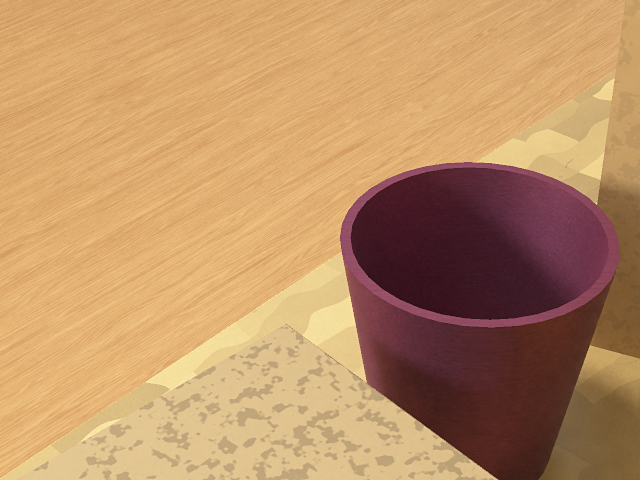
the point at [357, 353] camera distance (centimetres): 42.6
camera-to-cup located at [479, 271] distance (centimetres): 38.9
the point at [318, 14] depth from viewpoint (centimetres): 223.5
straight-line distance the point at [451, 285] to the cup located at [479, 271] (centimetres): 1.0
